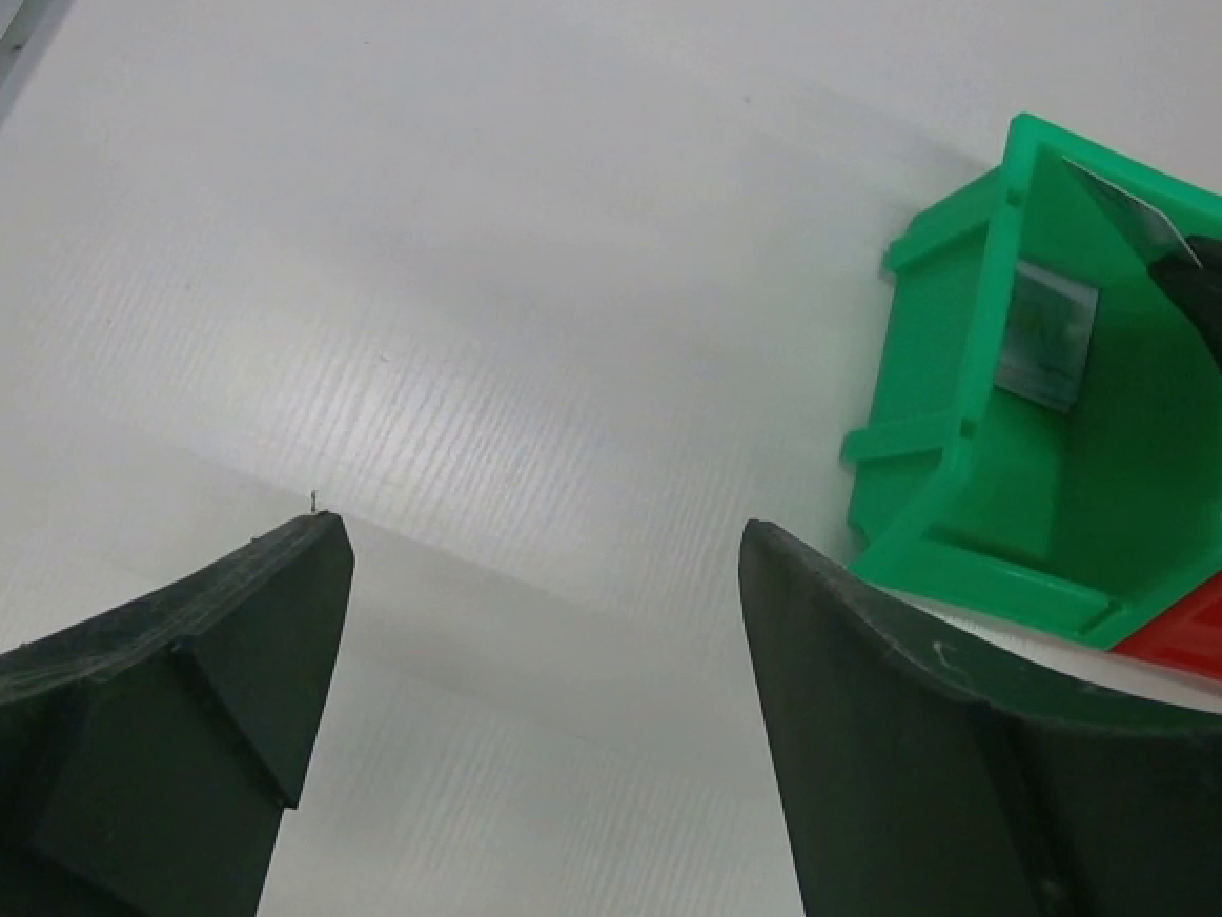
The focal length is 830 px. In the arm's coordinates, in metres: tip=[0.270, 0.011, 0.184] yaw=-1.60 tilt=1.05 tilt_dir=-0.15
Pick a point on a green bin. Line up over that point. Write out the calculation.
Green bin: pixel (976, 526)
Spot straight below the gripper: (466, 543)
Error right in the image ≈ 0.222 m
Error up in the image ≈ 0.009 m
Image right, in the arm's axes = (cos(yaw), sin(yaw)) = (cos(-1.60), sin(-1.60)) = (-0.029, -1.000)
Image up, in the arm's axes = (-sin(yaw), cos(yaw)) = (1.000, -0.029)
Move = error right * image right + error up * image up = 0.222 * (-0.029, -1.000) + 0.009 * (1.000, -0.029) = (0.003, -0.222) m
Target = tip + move = (0.270, 0.011) + (0.003, -0.222) = (0.273, -0.211) m
Distance to move = sqrt(0.003^2 + (-0.222)^2) = 0.222 m
Lined up before the move (within 0.02 m)? 0.222 >= 0.02, so no
